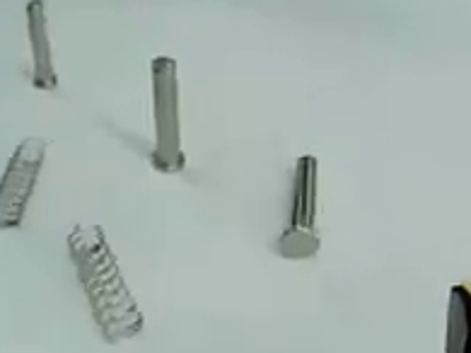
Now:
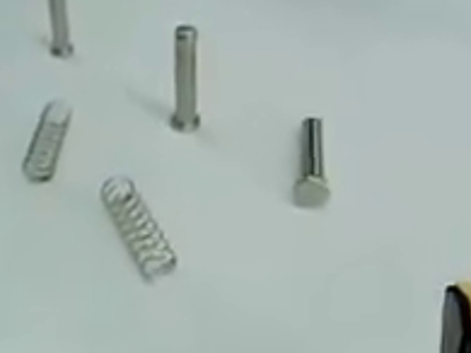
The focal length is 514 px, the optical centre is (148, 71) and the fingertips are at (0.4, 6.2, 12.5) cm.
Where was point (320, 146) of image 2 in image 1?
[313, 189]
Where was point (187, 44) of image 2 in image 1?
[165, 77]
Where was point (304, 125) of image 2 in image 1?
[298, 164]
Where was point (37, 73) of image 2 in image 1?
[18, 106]
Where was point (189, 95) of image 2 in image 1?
[171, 132]
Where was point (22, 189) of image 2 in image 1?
out of view
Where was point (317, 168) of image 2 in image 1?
[308, 215]
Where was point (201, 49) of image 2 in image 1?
[191, 78]
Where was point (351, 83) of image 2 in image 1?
[354, 108]
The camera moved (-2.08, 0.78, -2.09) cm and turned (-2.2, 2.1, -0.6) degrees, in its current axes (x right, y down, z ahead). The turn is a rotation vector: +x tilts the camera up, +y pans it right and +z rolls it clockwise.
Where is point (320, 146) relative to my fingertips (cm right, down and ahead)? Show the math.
In image 1: (313, 189)
Lens distortion: large, but it has little effect on this depth
Corrected for the turn = (313, 189) rotated by (2.2, -2.1, 0.6) degrees = (290, 169)
Parallax in x = 290 - 320 = -30 px
Pixels from centre = 290 - 148 = 142 px
Depth = (focal length * move right - pixels from centre * move ahead) / parallax = (514 * (-2.08) - 142 * (-2.09)) / (-30) = (-1069.12 - (-296.78)) / (-30) = -772.34 / (-30) = 25.7 cm
Right of the camera: about 9.0 cm
Down from the camera: about 3.9 cm
Offset = (right, down, depth) - fingertips = (9.0, 3.9, 25.7) - (0.4, 6.2, 12.5) = (8.6, -2.3, 13.2) cm
Would the fingertips close on that exact spot? no
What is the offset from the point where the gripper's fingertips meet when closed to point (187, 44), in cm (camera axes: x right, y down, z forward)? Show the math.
In image 1: (165, 77)
Lens distortion: small
Corrected for the turn = (165, 77) rotated by (2.2, -2.1, 0.6) degrees = (146, 57)
Parallax in x = 146 - 187 = -41 px
Pixels from centre = 146 - 148 = -2 px
Depth = (focal length * move right - pixels from centre * move ahead) / parallax = (514 * (-2.08) - (-2) * (-2.09)) / (-41) = (-1069.12 - 4.18) / (-41) = -1073.3 / (-41) = 26.2 cm
Right of the camera = (x - centre x) * depth / focal length = (187 - 148) * 26.2 / 514 = 2.0 cm
Down from the camera = (y - centre y) * depth / focal length = (44 - 71) * 26.2 / 514 = -1.4 cm
Offset = (right, down, depth) - fingertips = (2.0, -1.4, 26.2) - (0.4, 6.2, 12.5) = (1.6, -7.6, 13.7) cm
Would the fingertips close on that exact spot? no
